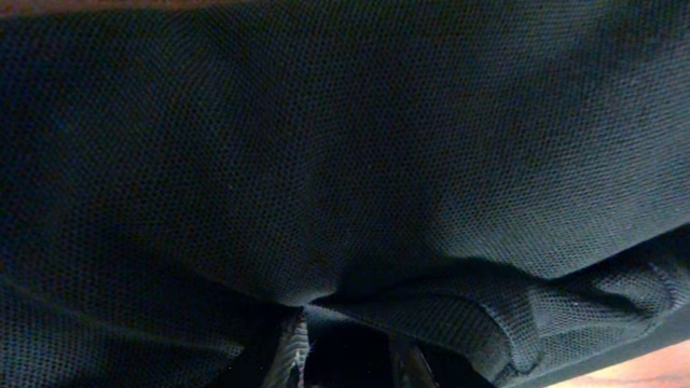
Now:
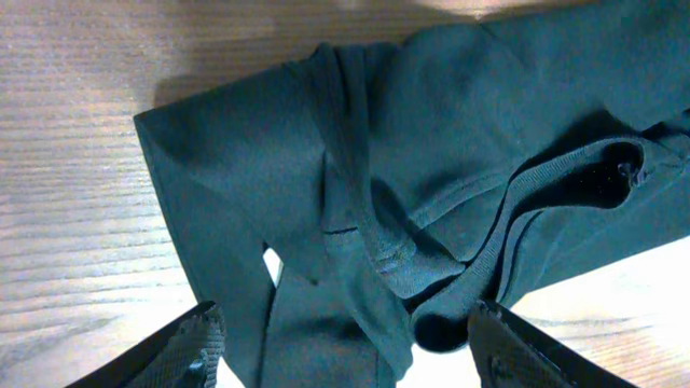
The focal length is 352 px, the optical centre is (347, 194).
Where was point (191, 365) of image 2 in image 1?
on the gripper
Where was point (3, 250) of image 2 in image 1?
out of view
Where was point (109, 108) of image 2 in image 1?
out of view
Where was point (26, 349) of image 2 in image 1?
out of view
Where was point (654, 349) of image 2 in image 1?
out of view
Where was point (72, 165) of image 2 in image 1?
out of view
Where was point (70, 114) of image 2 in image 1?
out of view
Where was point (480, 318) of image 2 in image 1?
on the gripper
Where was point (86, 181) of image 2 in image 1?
out of view
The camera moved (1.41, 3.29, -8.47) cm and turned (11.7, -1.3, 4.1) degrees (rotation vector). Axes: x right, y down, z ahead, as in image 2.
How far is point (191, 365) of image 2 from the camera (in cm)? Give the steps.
Match in image 1: it moves with the camera, so can't triangulate
Depth: about 8.1 cm
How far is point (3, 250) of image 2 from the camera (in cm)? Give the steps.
Match in image 1: out of view, so can't triangulate
Depth: about 15.7 cm
